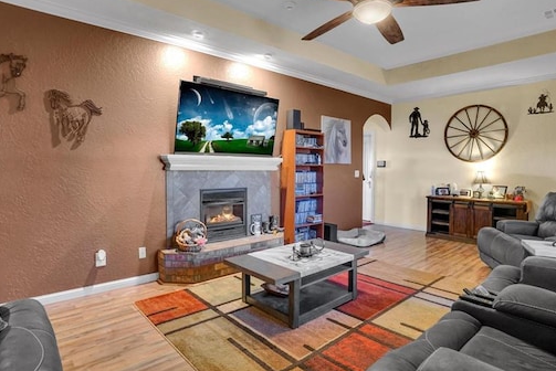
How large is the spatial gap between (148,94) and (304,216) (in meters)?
2.78

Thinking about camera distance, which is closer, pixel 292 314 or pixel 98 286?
pixel 292 314

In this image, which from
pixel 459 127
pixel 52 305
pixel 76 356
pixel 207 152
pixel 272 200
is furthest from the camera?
pixel 459 127

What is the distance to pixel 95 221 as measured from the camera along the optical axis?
3295mm

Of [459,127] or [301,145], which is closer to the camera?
[301,145]

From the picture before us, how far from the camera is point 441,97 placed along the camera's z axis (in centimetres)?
628

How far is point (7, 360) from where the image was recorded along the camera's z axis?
136 centimetres

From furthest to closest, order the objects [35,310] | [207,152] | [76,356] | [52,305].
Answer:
[207,152] > [52,305] > [76,356] > [35,310]

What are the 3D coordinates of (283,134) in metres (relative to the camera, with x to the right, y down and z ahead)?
(0.09, -0.78, 4.86)

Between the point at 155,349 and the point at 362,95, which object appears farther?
the point at 362,95

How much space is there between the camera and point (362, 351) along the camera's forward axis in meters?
2.30

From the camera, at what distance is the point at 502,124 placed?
5549 mm

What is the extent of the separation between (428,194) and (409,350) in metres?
5.67

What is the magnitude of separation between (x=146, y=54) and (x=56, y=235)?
2.07 meters

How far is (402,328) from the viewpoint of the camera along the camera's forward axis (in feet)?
8.55

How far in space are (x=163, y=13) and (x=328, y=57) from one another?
7.98 feet

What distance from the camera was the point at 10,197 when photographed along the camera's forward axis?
112 inches

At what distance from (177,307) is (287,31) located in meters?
3.47

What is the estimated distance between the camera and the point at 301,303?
2.98 m

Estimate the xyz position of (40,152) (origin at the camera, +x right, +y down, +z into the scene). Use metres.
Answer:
(-2.18, -0.30, 2.97)

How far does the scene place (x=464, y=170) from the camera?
6.02 meters

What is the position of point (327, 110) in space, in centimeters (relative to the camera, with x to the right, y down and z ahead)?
(87, -130, 556)

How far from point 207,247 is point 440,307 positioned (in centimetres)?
248
